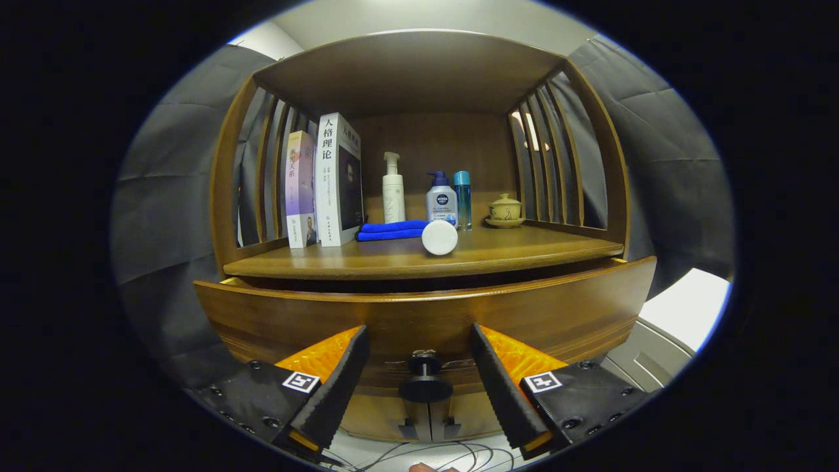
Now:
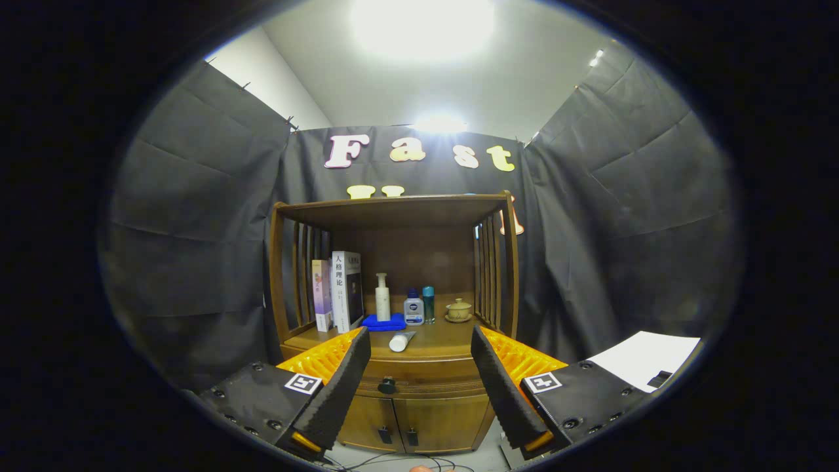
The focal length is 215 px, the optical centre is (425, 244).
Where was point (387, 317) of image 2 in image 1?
[401, 219]
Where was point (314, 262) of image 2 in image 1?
[292, 136]
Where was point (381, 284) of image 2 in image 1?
[392, 170]
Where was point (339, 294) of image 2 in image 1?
[325, 176]
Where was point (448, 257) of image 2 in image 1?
[481, 146]
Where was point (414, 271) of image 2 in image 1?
[436, 162]
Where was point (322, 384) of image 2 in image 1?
on the gripper
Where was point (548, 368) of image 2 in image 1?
on the gripper
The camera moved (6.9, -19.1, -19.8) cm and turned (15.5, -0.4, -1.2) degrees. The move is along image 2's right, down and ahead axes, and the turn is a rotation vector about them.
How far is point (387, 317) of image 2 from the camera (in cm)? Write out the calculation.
Same point in image 1: (401, 219)
Lens distortion: too large to triangulate
Depth ~ 61.3 cm
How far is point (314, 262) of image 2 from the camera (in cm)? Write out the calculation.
Same point in image 1: (292, 136)
Lens distortion: too large to triangulate
Depth ~ 51.7 cm
